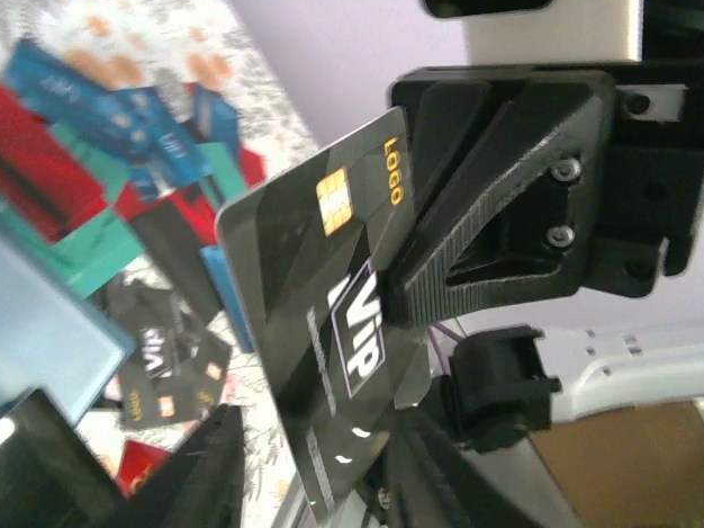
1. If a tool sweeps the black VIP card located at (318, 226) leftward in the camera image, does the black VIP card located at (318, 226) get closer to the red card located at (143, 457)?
Yes
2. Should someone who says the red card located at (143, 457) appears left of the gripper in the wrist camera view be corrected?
No
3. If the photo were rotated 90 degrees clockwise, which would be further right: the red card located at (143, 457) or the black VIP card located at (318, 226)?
The black VIP card
